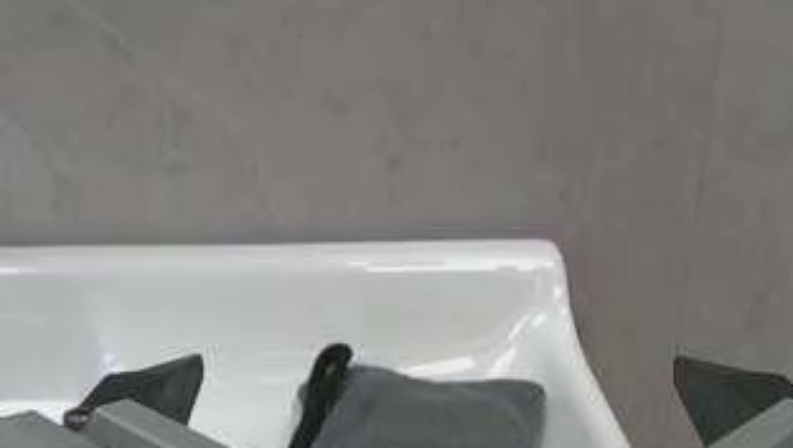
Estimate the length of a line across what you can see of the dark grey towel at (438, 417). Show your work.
True size ≈ 9.0 cm
Edges: (328, 413), (541, 422)
Size in the image = √((541 - 328)² + (422 - 413)²) = 213 px
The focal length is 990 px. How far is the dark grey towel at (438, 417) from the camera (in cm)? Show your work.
Distance = focal length · true size / size in the image = 990 · 9.0 / 213 = 41.8 cm
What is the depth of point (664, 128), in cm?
49.6
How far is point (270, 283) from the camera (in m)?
0.466
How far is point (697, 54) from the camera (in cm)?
48.5
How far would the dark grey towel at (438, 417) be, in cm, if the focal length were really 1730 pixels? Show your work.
Distance = focal length · true size / size in the image = 1730 · 9.0 / 213 = 73.1 cm
